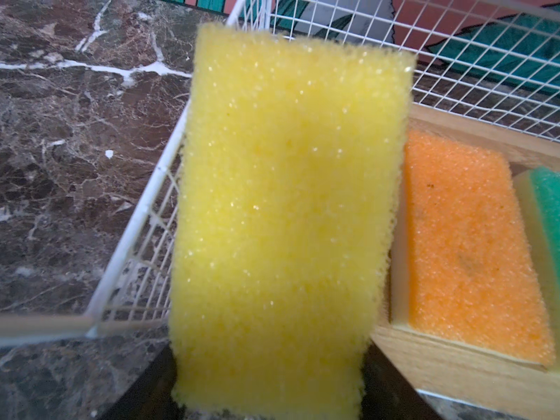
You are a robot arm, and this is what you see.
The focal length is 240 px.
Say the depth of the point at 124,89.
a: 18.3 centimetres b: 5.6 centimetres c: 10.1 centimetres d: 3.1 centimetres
a: 18.3 centimetres
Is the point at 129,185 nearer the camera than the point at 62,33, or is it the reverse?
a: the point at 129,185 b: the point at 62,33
a: the point at 129,185
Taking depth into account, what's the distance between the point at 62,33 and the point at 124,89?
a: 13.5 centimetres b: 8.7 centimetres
b: 8.7 centimetres
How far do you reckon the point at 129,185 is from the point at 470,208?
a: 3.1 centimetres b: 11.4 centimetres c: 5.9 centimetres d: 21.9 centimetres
d: 21.9 centimetres
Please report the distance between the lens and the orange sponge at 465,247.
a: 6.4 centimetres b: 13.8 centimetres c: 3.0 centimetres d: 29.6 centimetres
b: 13.8 centimetres
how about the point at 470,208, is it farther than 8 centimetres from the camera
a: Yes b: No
a: Yes
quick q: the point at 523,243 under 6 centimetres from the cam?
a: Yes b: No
b: No
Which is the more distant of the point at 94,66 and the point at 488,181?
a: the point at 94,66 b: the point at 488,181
a: the point at 94,66
